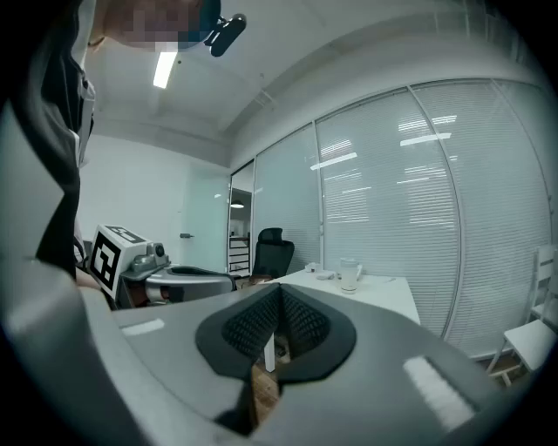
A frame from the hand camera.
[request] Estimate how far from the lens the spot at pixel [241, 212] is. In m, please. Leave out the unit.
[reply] 2.748
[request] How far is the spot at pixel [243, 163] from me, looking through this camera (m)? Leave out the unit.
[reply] 2.225
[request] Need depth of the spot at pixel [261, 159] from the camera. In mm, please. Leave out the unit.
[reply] 1912
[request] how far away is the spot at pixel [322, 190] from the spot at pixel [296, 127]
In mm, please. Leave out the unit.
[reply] 932
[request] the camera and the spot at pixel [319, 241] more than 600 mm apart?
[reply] Yes
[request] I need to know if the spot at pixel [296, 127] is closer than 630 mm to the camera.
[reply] No
